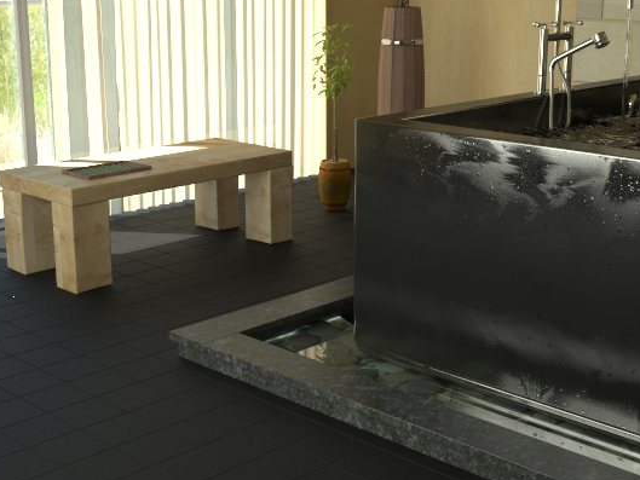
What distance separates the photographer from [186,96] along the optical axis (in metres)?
5.34

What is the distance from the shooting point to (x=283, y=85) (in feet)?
19.1

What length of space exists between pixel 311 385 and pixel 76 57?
2532 millimetres

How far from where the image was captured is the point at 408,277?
3147 mm

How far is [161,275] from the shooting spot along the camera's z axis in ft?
13.9

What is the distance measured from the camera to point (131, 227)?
16.4 ft

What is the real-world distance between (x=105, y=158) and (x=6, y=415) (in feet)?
5.70

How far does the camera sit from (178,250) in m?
4.59

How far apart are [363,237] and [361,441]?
71 centimetres

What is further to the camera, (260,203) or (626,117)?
(260,203)

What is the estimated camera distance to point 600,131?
3.69 metres

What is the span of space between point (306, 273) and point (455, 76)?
96.1 inches

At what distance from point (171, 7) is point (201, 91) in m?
0.46

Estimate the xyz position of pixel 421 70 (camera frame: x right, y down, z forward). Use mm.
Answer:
(516, -860, 5431)

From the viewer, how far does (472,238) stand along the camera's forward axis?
9.69 feet

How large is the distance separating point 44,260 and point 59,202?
421 mm

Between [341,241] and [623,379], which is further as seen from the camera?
[341,241]

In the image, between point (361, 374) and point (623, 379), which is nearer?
point (623, 379)

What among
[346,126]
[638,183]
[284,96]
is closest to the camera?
[638,183]

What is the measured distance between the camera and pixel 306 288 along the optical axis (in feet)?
13.3

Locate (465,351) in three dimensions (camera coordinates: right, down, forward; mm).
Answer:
(413, 316, 3046)

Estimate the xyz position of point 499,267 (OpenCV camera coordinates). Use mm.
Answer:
(486, 75, 2906)

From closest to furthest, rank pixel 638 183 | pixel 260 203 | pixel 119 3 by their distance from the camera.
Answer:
1. pixel 638 183
2. pixel 260 203
3. pixel 119 3
